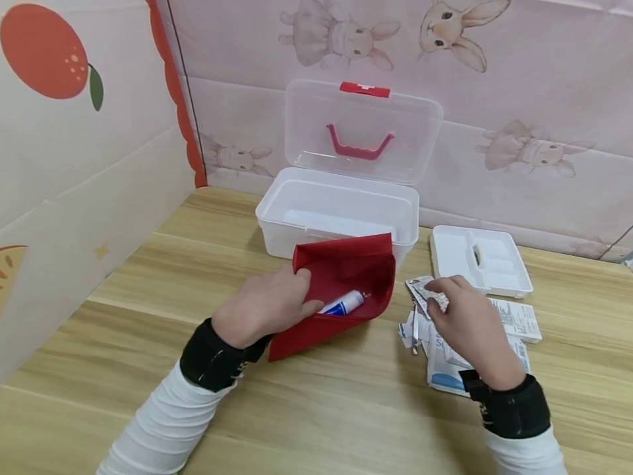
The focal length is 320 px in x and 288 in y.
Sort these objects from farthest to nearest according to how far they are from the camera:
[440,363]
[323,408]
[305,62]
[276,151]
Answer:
[276,151] → [305,62] → [440,363] → [323,408]

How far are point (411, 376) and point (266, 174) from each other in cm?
53.2

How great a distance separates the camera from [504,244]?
605 mm

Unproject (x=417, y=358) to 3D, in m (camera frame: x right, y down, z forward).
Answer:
(0.154, 0.203, 0.468)

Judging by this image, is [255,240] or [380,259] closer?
[380,259]

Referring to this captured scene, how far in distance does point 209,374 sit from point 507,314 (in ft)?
1.542

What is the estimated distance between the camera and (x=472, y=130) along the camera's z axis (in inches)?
21.70

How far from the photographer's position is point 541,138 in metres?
0.525

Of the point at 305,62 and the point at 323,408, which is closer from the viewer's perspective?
the point at 323,408

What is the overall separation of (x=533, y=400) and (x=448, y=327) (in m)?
0.107

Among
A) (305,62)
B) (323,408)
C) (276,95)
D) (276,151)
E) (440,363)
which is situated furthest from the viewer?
(276,151)

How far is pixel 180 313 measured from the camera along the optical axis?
0.520 metres

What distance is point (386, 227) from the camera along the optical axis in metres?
0.678

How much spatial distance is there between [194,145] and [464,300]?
0.626m

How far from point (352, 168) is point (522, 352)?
46.8 cm

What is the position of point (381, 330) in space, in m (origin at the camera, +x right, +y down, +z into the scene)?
(0.105, 0.166, 0.502)

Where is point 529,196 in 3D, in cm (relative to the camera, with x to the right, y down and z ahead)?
(43.1, -9.2, 60.0)

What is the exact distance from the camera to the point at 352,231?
0.681 meters

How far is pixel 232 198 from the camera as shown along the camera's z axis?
0.736 m

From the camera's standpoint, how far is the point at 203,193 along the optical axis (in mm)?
742

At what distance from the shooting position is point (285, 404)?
0.417 meters

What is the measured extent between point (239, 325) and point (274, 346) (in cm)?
16.4

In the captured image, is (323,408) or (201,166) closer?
(323,408)
